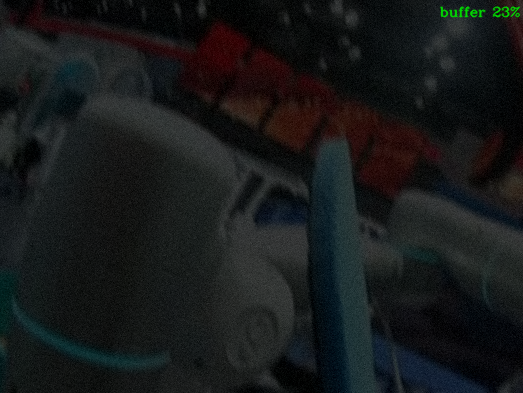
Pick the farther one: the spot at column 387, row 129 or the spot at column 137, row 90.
spot at column 387, row 129
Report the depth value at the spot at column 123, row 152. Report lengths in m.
0.17
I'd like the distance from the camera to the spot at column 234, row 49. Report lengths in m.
7.21
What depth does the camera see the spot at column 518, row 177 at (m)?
5.98
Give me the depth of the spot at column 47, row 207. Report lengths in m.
0.18
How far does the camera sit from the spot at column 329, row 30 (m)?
6.34
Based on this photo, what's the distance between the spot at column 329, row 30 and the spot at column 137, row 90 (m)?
3.14
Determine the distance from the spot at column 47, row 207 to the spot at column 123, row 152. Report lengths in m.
0.05
